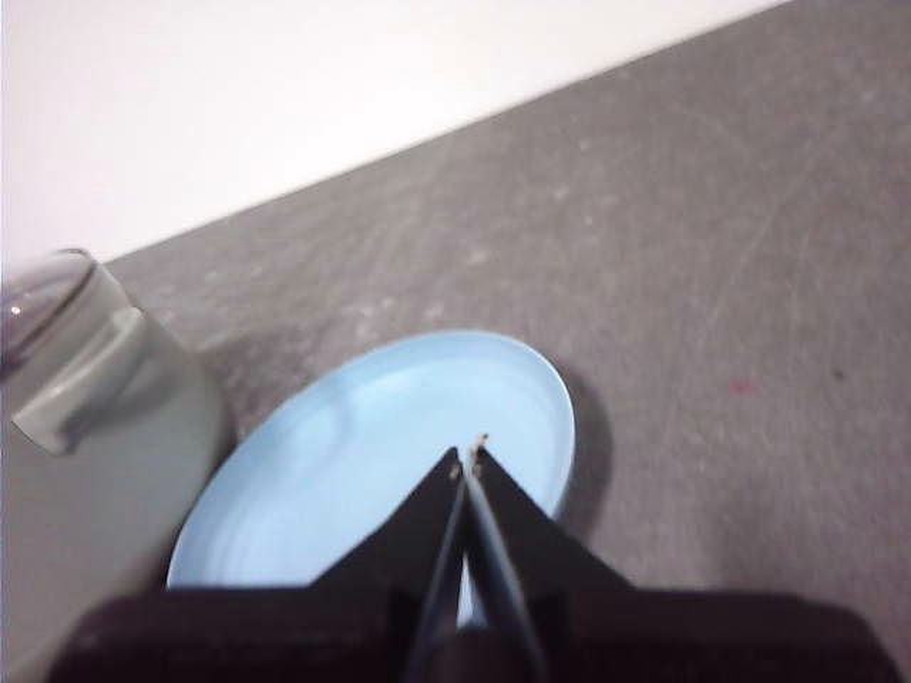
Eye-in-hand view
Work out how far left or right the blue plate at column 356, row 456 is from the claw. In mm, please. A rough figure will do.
left by 59 mm

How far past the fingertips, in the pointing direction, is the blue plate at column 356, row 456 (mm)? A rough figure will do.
roughly 184 mm

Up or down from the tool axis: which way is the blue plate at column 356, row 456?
down

